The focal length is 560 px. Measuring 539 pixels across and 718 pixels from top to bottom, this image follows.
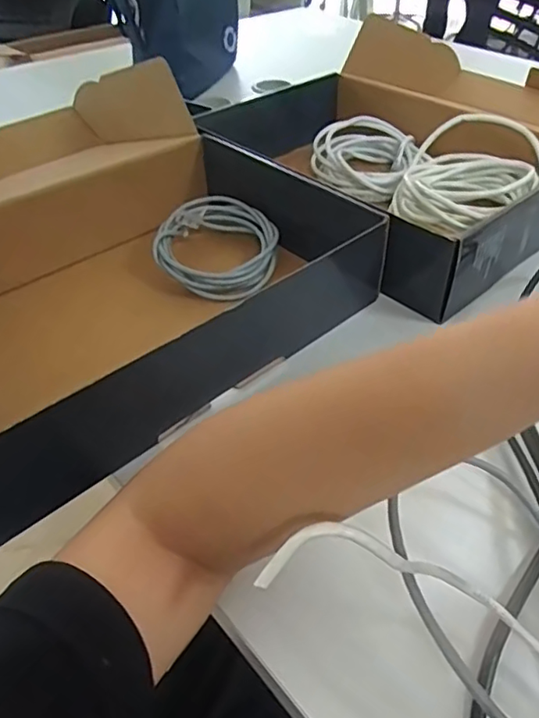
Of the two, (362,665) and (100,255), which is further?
(100,255)

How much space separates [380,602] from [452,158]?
47.6cm

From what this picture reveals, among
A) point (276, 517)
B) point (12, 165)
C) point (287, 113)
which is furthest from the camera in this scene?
point (12, 165)

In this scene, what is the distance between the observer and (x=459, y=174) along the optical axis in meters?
0.572

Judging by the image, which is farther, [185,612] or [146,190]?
[146,190]

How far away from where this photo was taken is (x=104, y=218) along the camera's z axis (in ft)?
1.730

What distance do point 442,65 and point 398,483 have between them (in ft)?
2.642

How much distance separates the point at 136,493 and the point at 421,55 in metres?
0.752

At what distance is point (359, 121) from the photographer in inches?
25.12

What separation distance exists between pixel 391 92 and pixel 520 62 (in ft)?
0.840

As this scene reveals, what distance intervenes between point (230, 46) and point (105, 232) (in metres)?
0.594

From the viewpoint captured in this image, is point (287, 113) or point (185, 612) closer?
point (185, 612)

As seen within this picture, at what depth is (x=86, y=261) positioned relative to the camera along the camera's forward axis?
1.731 feet

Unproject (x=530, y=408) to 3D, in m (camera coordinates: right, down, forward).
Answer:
(0.086, 0.016, 0.181)

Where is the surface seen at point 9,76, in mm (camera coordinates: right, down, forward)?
(-533, -580, 1159)

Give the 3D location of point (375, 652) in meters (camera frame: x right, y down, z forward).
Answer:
(0.050, 0.139, 0.265)

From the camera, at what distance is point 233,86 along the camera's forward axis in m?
0.970

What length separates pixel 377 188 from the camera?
588 mm

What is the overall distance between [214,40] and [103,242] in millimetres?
548

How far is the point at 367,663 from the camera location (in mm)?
264

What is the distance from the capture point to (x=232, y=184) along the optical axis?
67.3 cm

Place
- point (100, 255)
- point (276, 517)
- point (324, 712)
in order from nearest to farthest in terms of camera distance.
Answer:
point (276, 517), point (324, 712), point (100, 255)

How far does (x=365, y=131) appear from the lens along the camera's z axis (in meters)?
0.654
